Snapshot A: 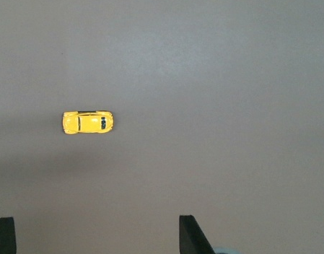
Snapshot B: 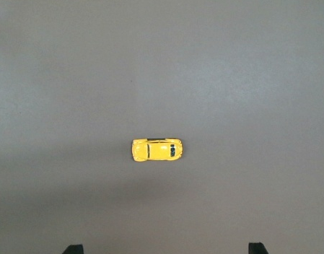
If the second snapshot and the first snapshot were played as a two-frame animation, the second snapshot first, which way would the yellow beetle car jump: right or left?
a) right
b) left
b
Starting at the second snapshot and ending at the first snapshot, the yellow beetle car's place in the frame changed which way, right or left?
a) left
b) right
a
